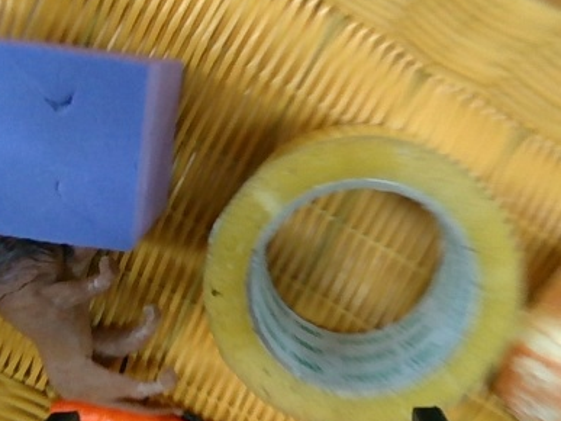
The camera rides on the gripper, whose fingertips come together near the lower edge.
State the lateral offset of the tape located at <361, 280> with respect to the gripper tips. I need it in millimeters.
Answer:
Right 43mm.
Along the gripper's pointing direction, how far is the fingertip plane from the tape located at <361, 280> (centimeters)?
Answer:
About 7.4cm.
